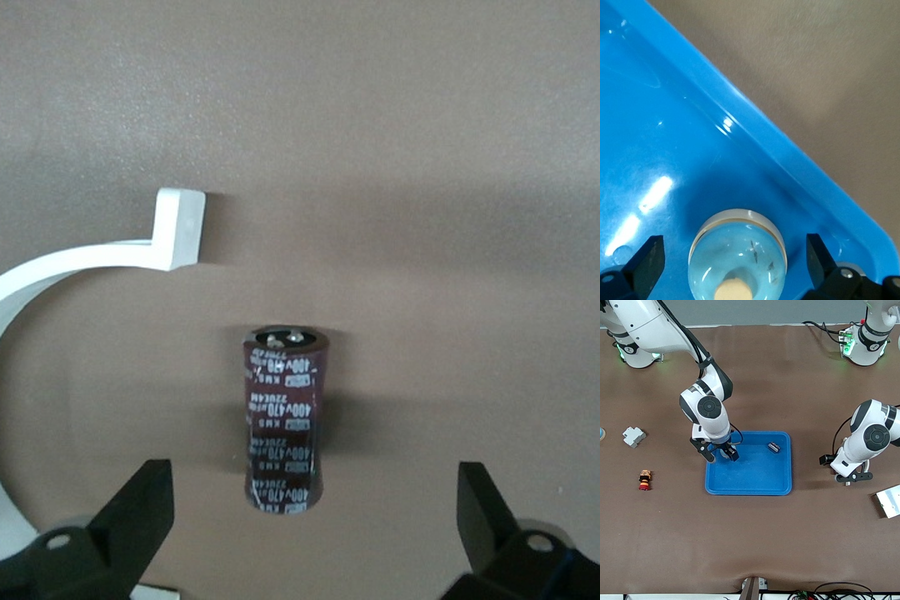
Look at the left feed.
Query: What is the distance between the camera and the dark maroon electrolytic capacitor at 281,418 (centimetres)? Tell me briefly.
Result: Depth: 16.2cm.
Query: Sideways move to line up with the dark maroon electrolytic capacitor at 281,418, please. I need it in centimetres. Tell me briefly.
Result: 1.1cm left or so.
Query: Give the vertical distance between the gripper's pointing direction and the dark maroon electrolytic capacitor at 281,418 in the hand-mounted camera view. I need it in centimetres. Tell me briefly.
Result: 2.4cm up in the wrist view.
